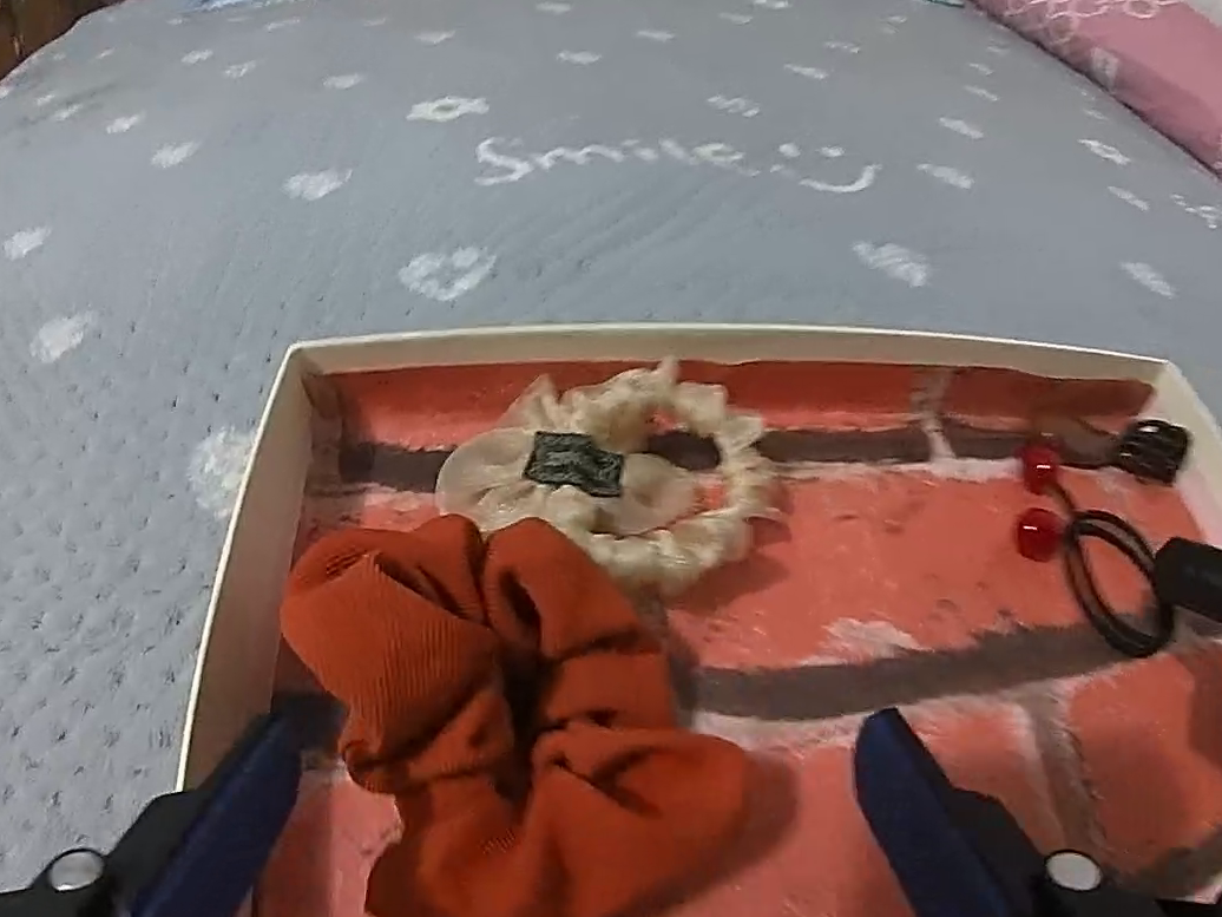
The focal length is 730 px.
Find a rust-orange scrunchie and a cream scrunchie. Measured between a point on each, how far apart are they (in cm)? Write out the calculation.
Rust-orange scrunchie: pixel (497, 674), depth ≈ 13.5 cm
Cream scrunchie: pixel (674, 545), depth ≈ 17.2 cm
Offset in the image plane ≈ 4.5 cm
Depth offset = 17.2 - 13.5 = 3.7 cm
Distance = sqrt(offset in the image plane^2 + depth offset^2) = sqrt(4.5^2 + 3.7^2) = 5.8 cm
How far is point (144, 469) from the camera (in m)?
0.22
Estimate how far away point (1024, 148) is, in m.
0.45
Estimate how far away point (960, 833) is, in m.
0.08
